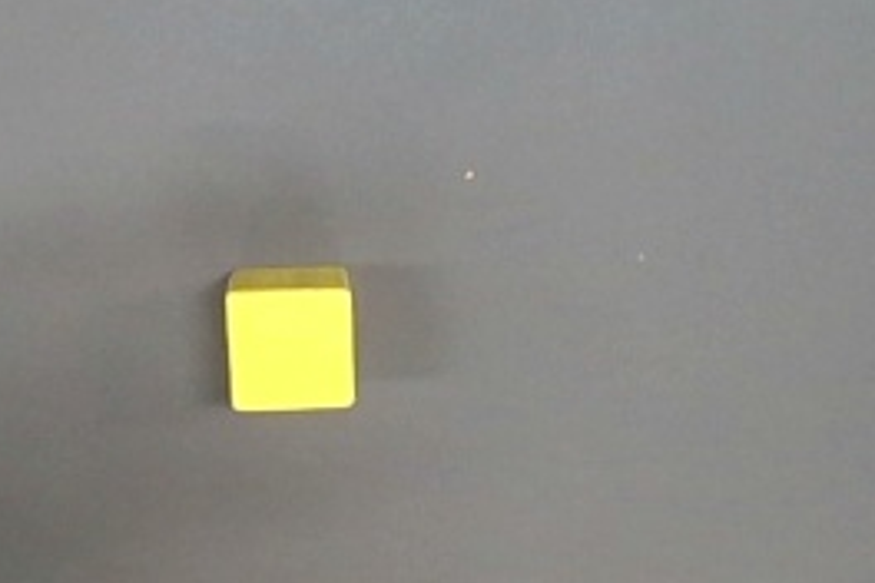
Question: Looking at the block at [290, 342], how wide is it? Tell me briefly.
Answer: Something like 51 millimeters.

